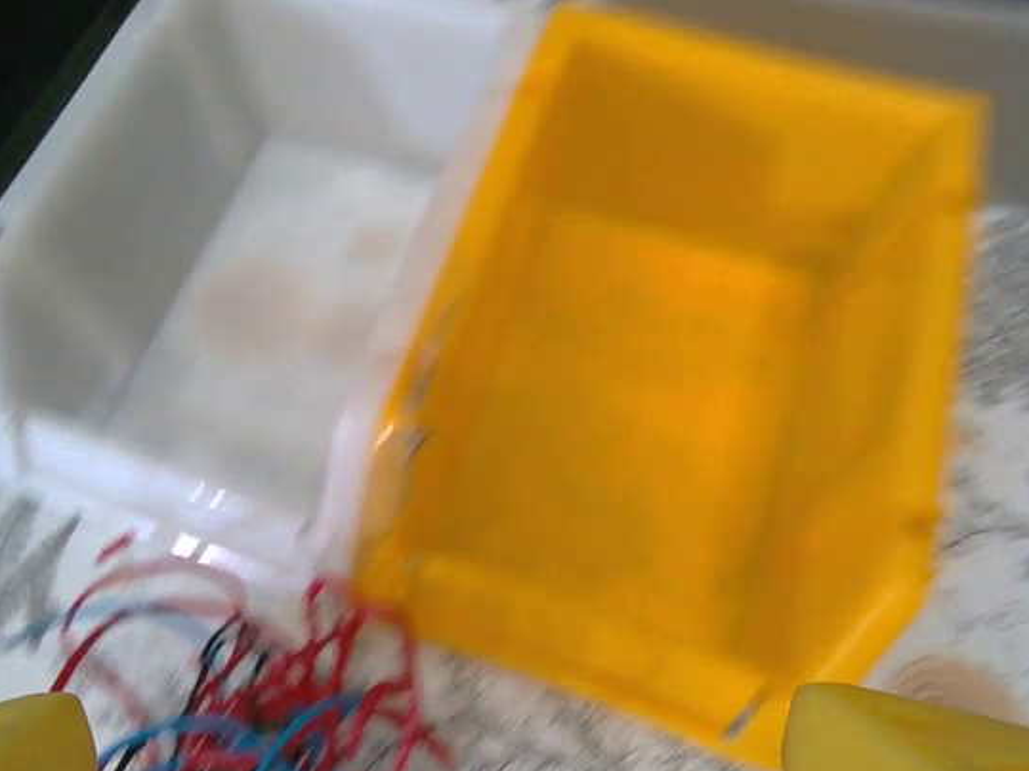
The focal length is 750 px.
Is the width of the yellow bin @ <672, 388> under 0.05 m? Reply YES or NO. Answer: NO
The yellow bin @ <672, 388> stays where it is. Does the white plastic bin @ <170, 292> need to be moved left or right to reach it? Answer: Right
